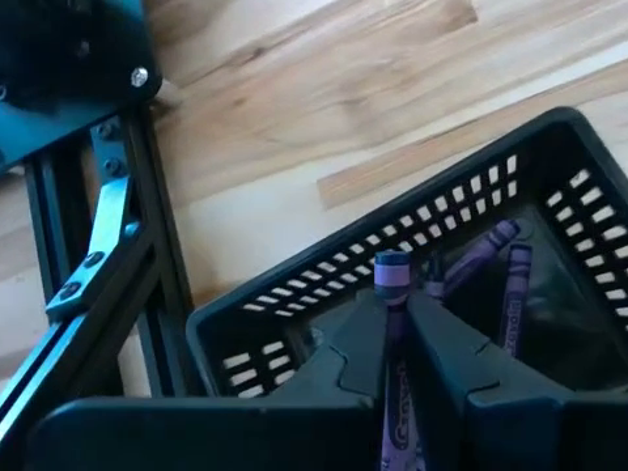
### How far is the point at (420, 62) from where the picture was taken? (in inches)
7.8 inches.

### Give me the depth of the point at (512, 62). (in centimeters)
18.4 centimeters.

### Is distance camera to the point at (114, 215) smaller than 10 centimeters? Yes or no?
No.

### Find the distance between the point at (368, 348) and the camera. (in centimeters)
7.1 centimeters.

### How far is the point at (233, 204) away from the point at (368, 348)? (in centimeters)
16.8 centimeters.

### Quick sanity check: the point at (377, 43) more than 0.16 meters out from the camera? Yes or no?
Yes.

